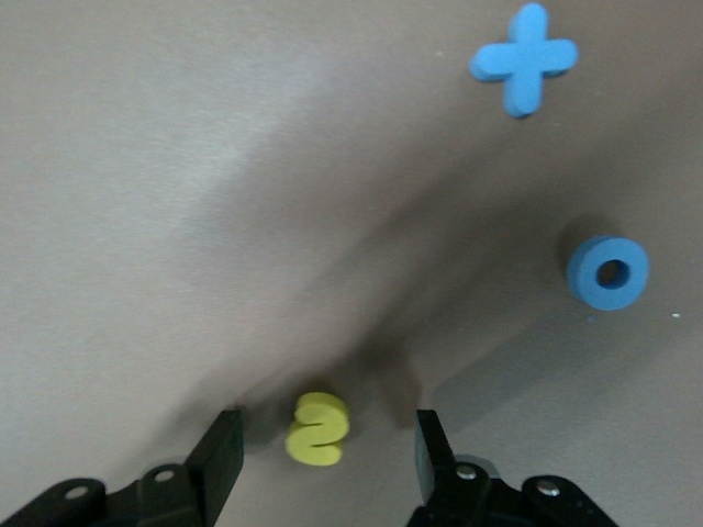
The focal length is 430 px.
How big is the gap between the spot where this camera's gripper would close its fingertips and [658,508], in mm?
136

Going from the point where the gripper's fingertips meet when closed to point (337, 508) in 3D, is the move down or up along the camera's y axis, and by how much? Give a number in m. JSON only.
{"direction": "down", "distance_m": 0.031}

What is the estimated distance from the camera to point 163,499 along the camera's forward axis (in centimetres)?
10.1

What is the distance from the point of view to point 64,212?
136 millimetres

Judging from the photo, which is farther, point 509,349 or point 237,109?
point 509,349

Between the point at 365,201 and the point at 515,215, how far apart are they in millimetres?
51

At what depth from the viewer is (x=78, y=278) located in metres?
0.14

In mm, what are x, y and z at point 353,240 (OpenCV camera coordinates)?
(-1, -9, 142)

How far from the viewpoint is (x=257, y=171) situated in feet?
0.45

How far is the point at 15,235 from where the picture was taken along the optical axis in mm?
137

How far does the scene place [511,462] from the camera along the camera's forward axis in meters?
0.16

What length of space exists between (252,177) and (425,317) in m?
0.07

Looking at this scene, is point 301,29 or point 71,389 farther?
point 71,389

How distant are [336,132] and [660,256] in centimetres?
12.0

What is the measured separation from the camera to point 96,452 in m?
0.15

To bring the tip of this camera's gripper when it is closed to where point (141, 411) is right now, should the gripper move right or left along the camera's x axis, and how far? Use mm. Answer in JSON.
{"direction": "left", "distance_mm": 66}

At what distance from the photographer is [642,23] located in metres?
0.13

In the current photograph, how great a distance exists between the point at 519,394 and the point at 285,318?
3.54 inches

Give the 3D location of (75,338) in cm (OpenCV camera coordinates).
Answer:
(-9.6, 2.4, 14.4)

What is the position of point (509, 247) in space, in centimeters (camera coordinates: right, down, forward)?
(5.2, -0.7, 14.5)

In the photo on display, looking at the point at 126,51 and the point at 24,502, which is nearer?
the point at 126,51

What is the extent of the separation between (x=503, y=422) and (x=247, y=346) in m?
0.10

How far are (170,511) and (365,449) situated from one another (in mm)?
82

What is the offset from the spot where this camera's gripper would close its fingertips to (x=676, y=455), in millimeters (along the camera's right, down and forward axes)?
(135, 10, 0)

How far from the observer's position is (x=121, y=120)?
5.15 inches
